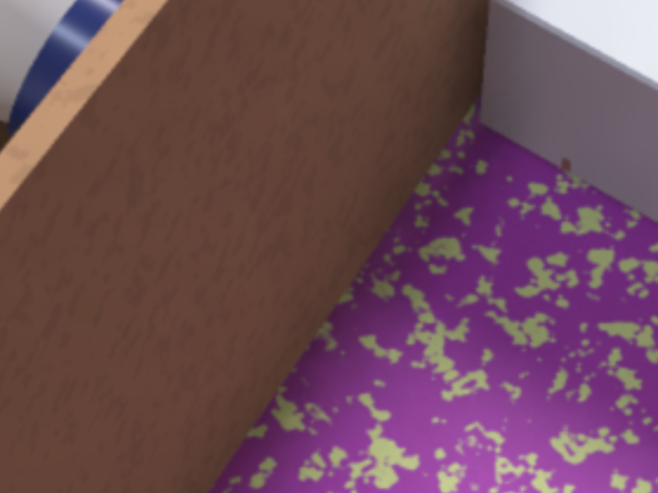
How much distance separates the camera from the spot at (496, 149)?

537mm

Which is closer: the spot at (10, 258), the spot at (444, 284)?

the spot at (10, 258)

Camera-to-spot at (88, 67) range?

386mm

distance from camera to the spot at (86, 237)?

400mm

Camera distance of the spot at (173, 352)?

449mm

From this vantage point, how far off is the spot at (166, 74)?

403mm

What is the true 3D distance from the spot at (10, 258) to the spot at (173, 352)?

72mm

